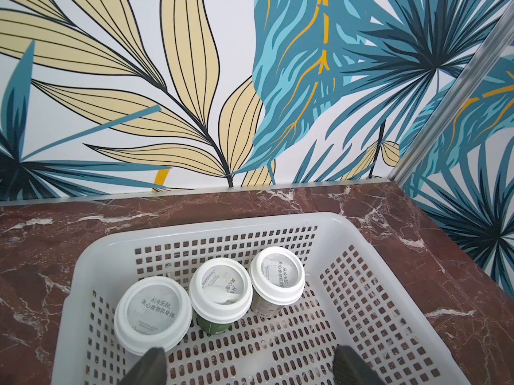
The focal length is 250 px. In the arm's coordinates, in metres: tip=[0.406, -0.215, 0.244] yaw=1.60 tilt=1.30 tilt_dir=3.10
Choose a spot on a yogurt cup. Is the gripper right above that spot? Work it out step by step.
Yogurt cup: at (277, 272)
Where the gripper would land: below the picture
Error right in the picture ≈ 0.075 m
Error up in the picture ≈ 0.148 m
Picture right, in the arm's axes = (cos(yaw), sin(yaw)) = (cos(1.60), sin(1.60)) = (-0.029, 1.000)
Picture up, in the arm's axes = (-sin(yaw), cos(yaw)) = (-1.000, -0.029)
Move = error right × picture right + error up × picture up = 0.075 × (-0.029, 1.000) + 0.148 × (-1.000, -0.029) = (-0.150, 0.071) m
Goal = tip + move = (0.406, -0.215) + (-0.150, 0.071) = (0.256, -0.144) m
Length of the move = √((-0.150)² + 0.071²) = 0.166 m
Lined up (within 0.02 m)? 0.166 ≥ 0.02, so no
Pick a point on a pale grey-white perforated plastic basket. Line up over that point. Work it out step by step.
Pale grey-white perforated plastic basket: at (250, 383)
Where the gripper would land: below the picture
Error right in the picture ≈ 0.060 m
Error up in the picture ≈ 0.052 m
Picture right, in the arm's axes = (cos(yaw), sin(yaw)) = (cos(1.60), sin(1.60)) = (-0.029, 1.000)
Picture up, in the arm's axes = (-sin(yaw), cos(yaw)) = (-1.000, -0.029)
Move = error right × picture right + error up × picture up = 0.060 × (-0.029, 1.000) + 0.052 × (-1.000, -0.029) = (-0.054, 0.058) m
Goal = tip + move = (0.406, -0.215) + (-0.054, 0.058) = (0.352, -0.157) m
Length of the move = √((-0.054)² + 0.058²) = 0.079 m
Lined up to begin with (within 0.02 m)? 0.079 ≥ 0.02, so no
